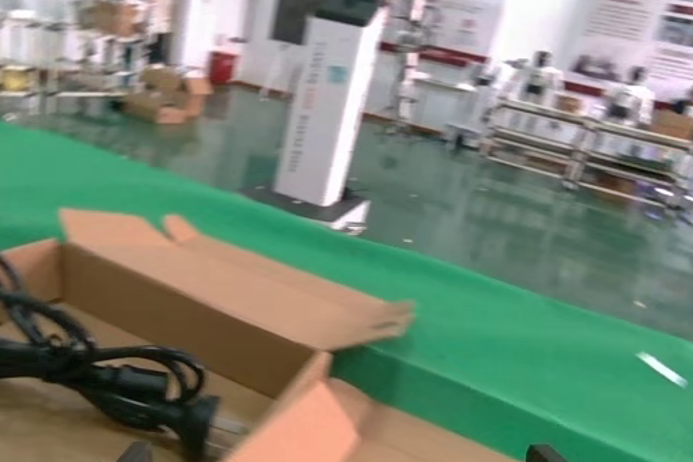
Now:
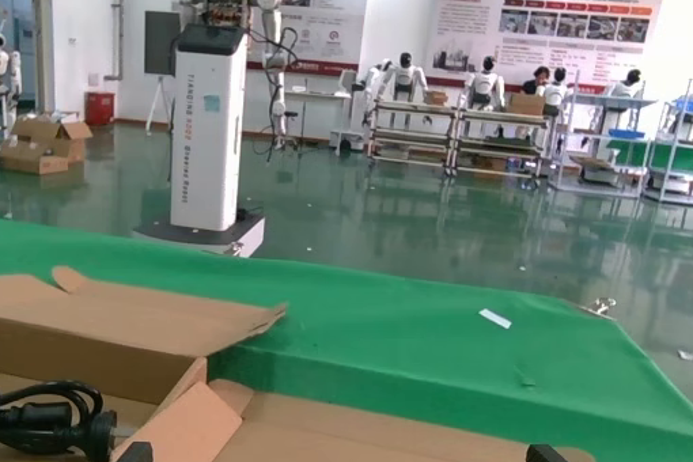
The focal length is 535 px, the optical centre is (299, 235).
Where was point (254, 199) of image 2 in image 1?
[359, 180]
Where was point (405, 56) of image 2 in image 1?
[541, 55]
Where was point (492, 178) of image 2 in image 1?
[616, 200]
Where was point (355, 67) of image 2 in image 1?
[484, 60]
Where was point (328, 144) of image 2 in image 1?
[441, 137]
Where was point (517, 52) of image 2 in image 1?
[672, 65]
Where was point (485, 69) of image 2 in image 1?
[631, 80]
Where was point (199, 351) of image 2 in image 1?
[318, 342]
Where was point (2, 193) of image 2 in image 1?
[121, 136]
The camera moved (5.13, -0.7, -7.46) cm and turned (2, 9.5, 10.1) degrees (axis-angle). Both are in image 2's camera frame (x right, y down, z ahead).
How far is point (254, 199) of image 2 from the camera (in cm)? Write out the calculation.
In image 1: (359, 180)
Lens distortion: small
Corrected for the turn = (359, 180) rotated by (-2, -9.5, -10.1) degrees = (262, 197)
Disparity in x = 262 − 254 = 8 px, too small to triangulate
Estimated depth ≈ 442.9 cm
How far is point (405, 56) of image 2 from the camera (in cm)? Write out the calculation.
In image 1: (541, 55)
Lens distortion: small
Corrected for the turn = (541, 55) rotated by (-2, -9.5, -10.1) degrees = (408, 55)
Disparity in x = 408 − 405 = 3 px, too small to triangulate
Estimated depth ≈ 617.7 cm
